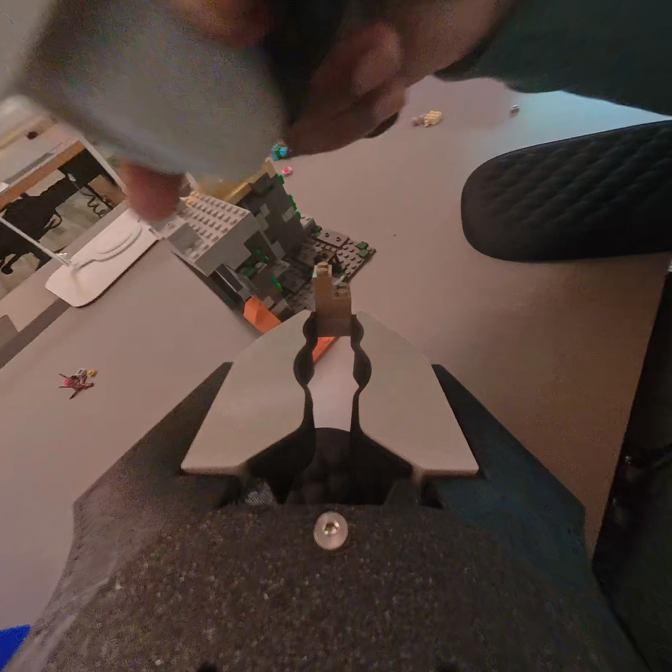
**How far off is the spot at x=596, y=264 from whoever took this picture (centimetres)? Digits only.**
19.6

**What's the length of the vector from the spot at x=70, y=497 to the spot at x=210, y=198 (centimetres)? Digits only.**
25.7

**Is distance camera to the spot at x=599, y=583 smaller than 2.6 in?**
No

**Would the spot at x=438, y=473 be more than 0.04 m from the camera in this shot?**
Yes

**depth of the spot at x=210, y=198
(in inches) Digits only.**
8.1

